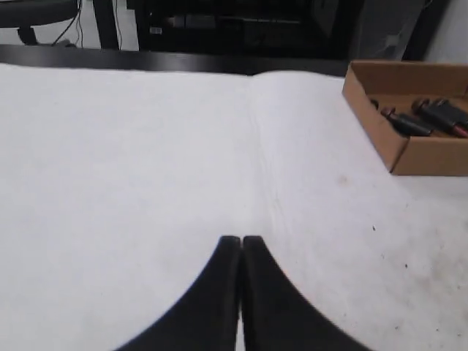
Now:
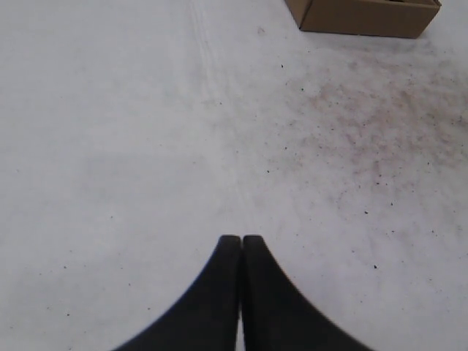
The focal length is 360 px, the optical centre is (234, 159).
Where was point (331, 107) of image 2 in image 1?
[449, 293]
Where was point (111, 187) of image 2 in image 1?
out of view
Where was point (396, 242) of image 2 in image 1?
out of view
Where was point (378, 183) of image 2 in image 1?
out of view
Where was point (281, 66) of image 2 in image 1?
[373, 228]
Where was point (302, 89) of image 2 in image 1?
[404, 264]
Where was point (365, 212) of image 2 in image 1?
out of view
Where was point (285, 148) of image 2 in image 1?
out of view
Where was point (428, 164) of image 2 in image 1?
out of view
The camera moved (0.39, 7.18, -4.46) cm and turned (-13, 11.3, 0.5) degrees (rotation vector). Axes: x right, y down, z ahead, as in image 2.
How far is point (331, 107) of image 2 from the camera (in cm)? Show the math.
Same point in image 1: (449, 293)
Lens distortion: small
Without the rotation = (449, 293) rotated by (13, -11.3, -0.5) degrees = (354, 197)
Disparity in y = 197 - 107 = 90 px
Pixels from centre = 197 - 159 = 38 px
Depth = (focal length * move down - pixels from centre * move ahead) / disparity = (360 * 7.18 - 38 * (-4.46)) / 90 = (2584.8 - (-169.48)) / 90 = 2754.28 / 90 = 30.6 cm
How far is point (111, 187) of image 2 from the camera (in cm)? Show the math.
Same point in image 1: out of view, so can't triangulate
Estimated depth ~ 21.8 cm
